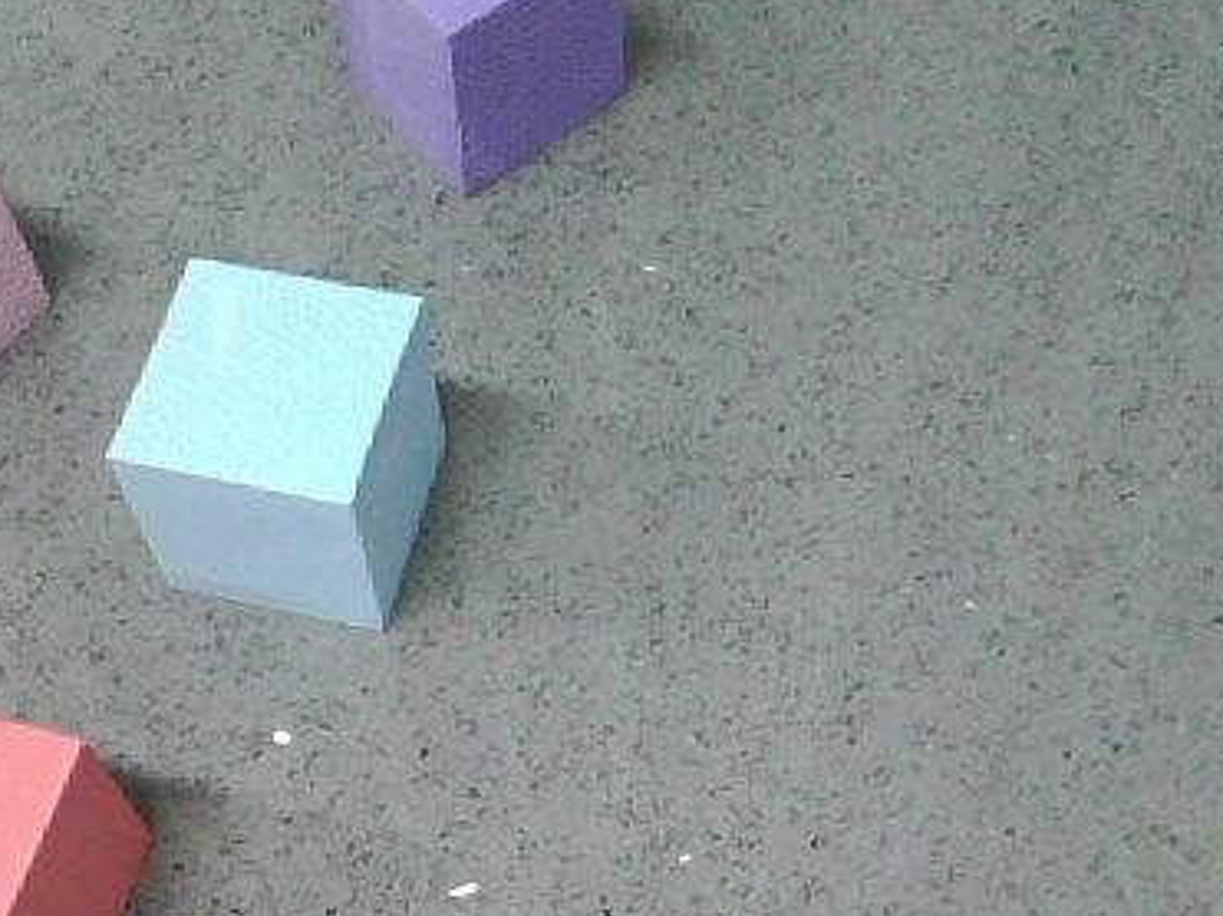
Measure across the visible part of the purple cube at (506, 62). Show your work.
Real size ≈ 8.0 cm
Opposite edges: (351, 62), (624, 62)
Size in the image = 624 - 351 = 273 px
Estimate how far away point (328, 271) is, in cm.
47.0
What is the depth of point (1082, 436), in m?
0.426
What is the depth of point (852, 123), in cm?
48.0
